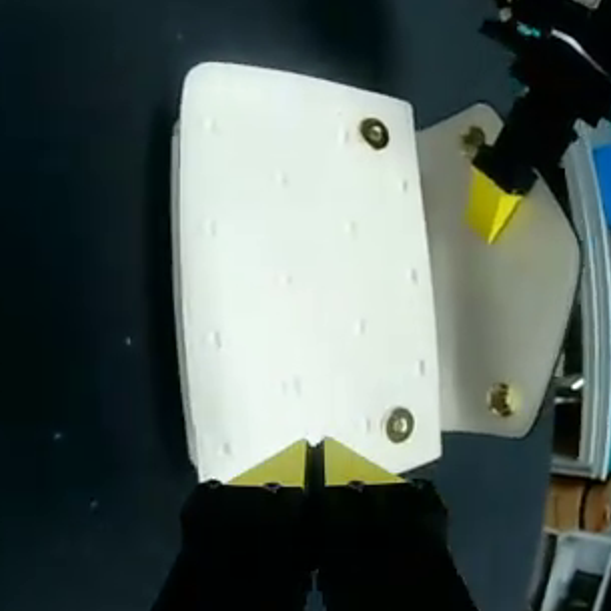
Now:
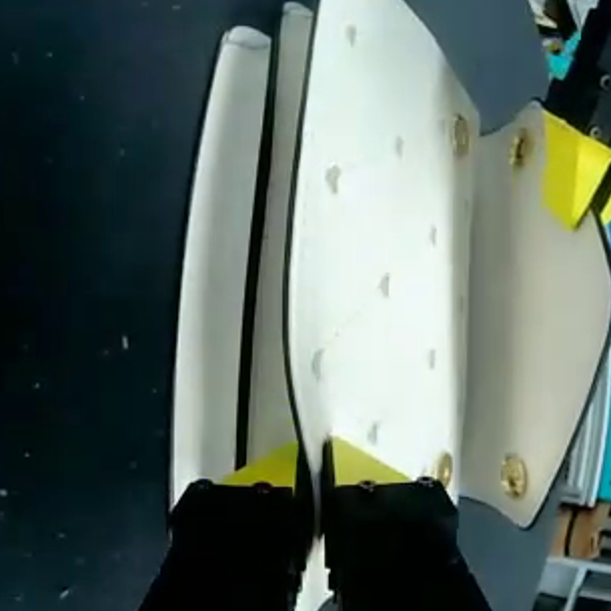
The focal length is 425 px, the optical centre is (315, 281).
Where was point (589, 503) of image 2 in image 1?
[601, 477]
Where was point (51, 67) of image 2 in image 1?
[62, 174]
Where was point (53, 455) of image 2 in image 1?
[86, 412]
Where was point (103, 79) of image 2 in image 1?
[97, 177]
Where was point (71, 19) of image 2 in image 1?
[69, 137]
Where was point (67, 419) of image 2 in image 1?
[95, 389]
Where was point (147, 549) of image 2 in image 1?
[147, 476]
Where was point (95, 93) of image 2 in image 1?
[93, 188]
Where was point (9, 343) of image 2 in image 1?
[58, 346]
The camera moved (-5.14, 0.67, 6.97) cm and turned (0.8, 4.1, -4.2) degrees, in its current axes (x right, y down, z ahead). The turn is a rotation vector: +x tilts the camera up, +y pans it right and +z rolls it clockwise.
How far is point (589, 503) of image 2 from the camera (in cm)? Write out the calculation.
In image 1: (601, 477)
Lens distortion: too large to triangulate
Depth by eye ≈ 76.5 cm
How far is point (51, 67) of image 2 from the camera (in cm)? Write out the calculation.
In image 1: (62, 174)
Lens distortion: too large to triangulate
Depth by eye ≈ 10.0 cm
